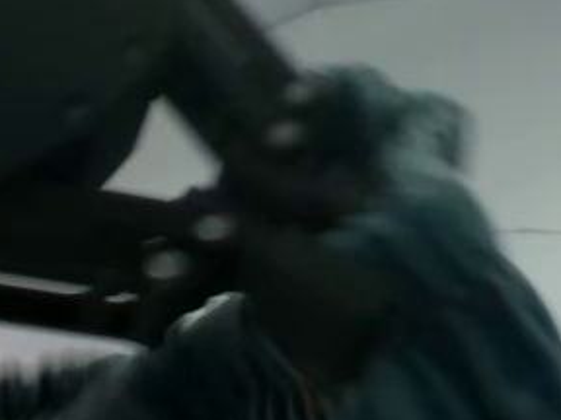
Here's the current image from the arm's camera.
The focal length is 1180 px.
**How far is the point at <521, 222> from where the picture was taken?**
About 22.9 inches.

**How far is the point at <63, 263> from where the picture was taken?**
About 7.5 inches.

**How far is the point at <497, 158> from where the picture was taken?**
About 27.1 inches.

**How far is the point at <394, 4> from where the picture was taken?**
About 48.7 inches.

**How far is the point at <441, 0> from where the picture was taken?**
About 46.9 inches.

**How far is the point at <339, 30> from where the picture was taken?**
About 47.2 inches.

